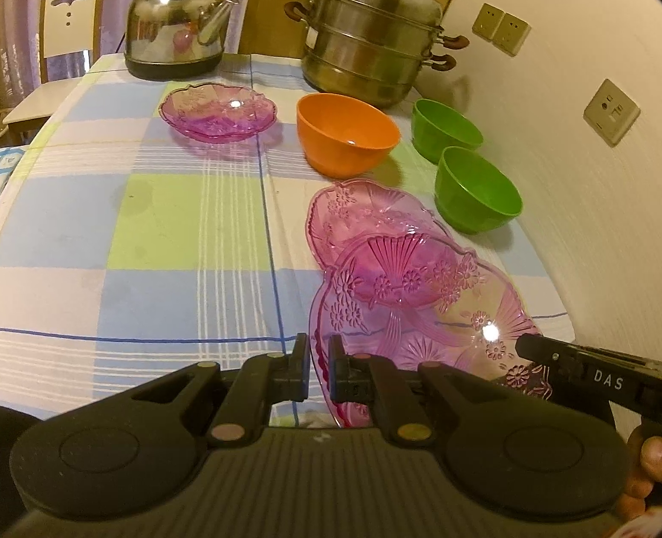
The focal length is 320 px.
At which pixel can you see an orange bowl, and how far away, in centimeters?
[346,130], 46.2 centimeters

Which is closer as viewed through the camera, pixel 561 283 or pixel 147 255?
pixel 147 255

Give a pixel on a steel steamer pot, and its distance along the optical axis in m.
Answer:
(367, 49), 0.488 m

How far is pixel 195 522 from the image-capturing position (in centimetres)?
3.4

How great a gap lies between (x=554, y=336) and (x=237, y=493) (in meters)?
0.500

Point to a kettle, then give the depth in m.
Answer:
(175, 32), 0.414 m

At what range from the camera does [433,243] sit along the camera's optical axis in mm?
226

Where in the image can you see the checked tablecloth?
(158,232)

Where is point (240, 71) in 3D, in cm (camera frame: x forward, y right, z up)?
(57.5, -19.5, 42.9)

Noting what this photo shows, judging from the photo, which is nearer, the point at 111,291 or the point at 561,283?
the point at 111,291

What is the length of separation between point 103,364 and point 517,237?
615 millimetres

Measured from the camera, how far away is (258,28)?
595mm

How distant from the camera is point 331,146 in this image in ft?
1.207

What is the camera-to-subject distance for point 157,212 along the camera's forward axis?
317 mm

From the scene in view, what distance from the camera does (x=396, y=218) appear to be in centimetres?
38.4

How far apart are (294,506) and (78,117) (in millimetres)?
608

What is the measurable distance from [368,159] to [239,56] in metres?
0.519

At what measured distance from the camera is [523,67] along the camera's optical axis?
455 millimetres

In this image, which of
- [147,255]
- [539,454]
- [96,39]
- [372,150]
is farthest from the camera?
[96,39]

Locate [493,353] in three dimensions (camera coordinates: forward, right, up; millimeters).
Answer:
(205, 119, -62)

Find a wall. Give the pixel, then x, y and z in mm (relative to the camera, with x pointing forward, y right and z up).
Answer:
(585, 185), at (384, 420, 133)

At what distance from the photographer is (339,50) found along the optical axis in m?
0.499

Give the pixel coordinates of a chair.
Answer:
(52, 49)
